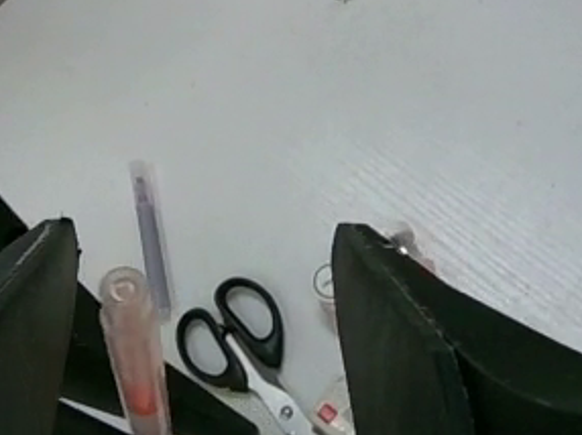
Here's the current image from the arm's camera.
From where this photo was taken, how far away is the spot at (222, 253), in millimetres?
I'd say 512 mm.
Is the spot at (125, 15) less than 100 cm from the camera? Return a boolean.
true
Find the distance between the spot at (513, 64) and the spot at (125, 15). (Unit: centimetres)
Roughly 31.2 cm.
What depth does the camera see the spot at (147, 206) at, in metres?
0.545 m.
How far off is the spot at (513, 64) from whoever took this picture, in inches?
That's 20.2 in.
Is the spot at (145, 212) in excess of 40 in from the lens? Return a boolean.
false
